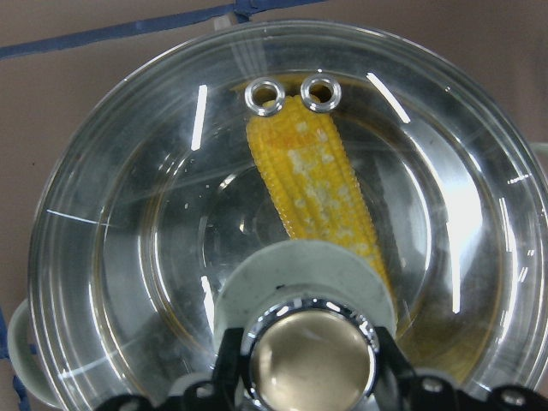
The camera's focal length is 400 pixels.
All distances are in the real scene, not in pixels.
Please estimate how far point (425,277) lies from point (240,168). 14.3 cm
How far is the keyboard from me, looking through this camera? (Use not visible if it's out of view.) not visible
